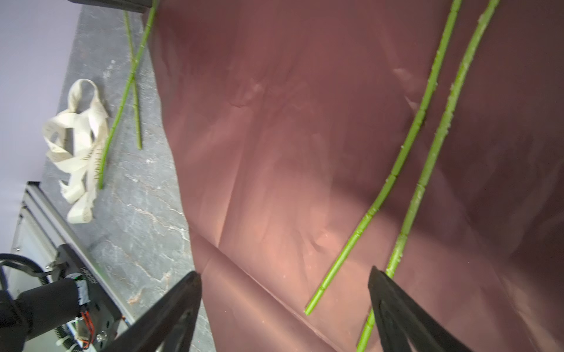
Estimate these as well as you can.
Question: If the camera fired its flash, would the cream ribbon at column 89, row 123 catch less of that light than the long green stem at column 431, row 83?
Answer: yes

Question: Would the cream ribbon at column 89, row 123 be on the right or left hand side of a person facing the camera head-on?
Answer: right

Question: If a sonar at the camera pinged, whose echo would come back first, the cream ribbon at column 89, row 123 or the long green stem at column 431, row 83?
Answer: the long green stem

Question: If the wrist rolled 180 degrees so the camera is upside down, would the cream ribbon at column 89, row 123 show up to the left or right of the long green stem at column 431, row 83?
Answer: right

